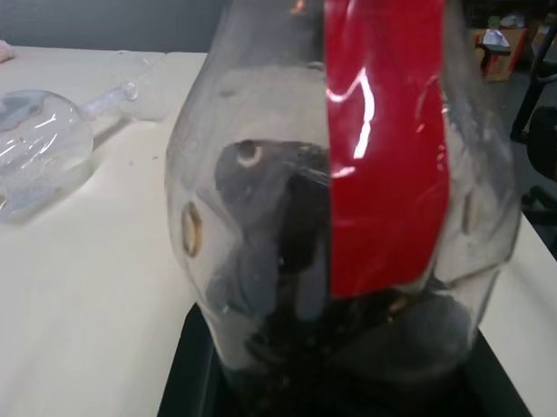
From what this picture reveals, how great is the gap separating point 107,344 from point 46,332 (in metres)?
0.03

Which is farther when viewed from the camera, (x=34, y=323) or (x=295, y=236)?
(x=34, y=323)

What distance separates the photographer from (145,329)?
6.93 inches

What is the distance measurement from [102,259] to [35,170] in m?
0.08

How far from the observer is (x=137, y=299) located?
19.0 centimetres

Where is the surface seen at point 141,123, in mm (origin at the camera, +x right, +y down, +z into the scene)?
(-136, -84, 353)

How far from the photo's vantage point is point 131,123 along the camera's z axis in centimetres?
35.2

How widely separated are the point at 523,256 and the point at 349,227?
6.95 inches

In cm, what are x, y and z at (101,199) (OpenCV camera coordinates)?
(-12.8, -0.6, 25.9)

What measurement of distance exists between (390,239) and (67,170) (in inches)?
9.56

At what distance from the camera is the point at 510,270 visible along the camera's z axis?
0.20m

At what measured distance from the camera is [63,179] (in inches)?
9.98

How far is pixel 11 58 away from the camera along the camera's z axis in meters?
0.52

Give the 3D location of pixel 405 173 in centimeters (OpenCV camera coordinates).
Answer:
(3.4, -0.9, 9.4)

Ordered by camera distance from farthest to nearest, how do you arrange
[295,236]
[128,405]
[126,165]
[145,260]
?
[126,165], [145,260], [128,405], [295,236]

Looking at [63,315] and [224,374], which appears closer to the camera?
[224,374]

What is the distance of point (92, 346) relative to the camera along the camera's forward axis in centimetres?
16.8

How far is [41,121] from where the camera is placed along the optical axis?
0.782 ft

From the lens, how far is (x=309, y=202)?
0.10 meters

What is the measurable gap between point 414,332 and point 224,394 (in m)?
0.04

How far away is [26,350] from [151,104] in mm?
264

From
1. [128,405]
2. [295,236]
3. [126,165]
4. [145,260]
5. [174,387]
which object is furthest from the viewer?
[126,165]

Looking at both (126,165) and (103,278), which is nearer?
(103,278)
